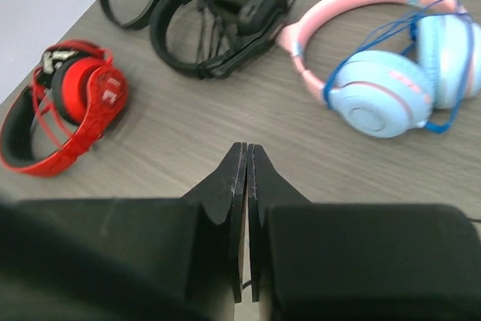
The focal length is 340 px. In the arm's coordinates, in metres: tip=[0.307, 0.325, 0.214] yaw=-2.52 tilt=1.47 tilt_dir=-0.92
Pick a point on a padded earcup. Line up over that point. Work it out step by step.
Padded earcup: pixel (442, 40)
Where the gripper would land: (313, 248)
Gap right in the image ≈ 0.138 m
Gap up in the image ≈ 0.147 m
Image right, in the arm's axes = (cos(yaw), sin(yaw)) = (cos(-2.52), sin(-2.52)) = (-0.813, -0.582)
Image up, in the arm's axes = (-sin(yaw), cos(yaw)) = (0.582, -0.813)
Move = gap right * image right + gap up * image up = 0.138 * (-0.813, -0.582) + 0.147 * (0.582, -0.813) = (-0.027, -0.200) m
New position = tip + move = (0.307, 0.325) + (-0.027, -0.200) = (0.280, 0.125) m
Distance to move = sqrt((-0.027)^2 + (-0.200)^2) = 0.202 m
Lined up to begin with (within 0.02 m)? 0.202 >= 0.02, so no
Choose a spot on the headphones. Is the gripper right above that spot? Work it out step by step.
Headphones: pixel (386, 95)
Where the gripper would land: (313, 248)
Gap right in the image ≈ 0.083 m
Gap up in the image ≈ 0.103 m
Image right, in the arm's axes = (cos(yaw), sin(yaw)) = (cos(-2.52), sin(-2.52)) = (-0.813, -0.582)
Image up, in the arm's axes = (-sin(yaw), cos(yaw)) = (0.582, -0.813)
Move = gap right * image right + gap up * image up = 0.083 * (-0.813, -0.582) + 0.103 * (0.582, -0.813) = (-0.008, -0.132) m
New position = tip + move = (0.307, 0.325) + (-0.008, -0.132) = (0.299, 0.193) m
Distance to move = sqrt((-0.008)^2 + (-0.132)^2) = 0.132 m
Lined up (within 0.02 m)? 0.132 >= 0.02, so no
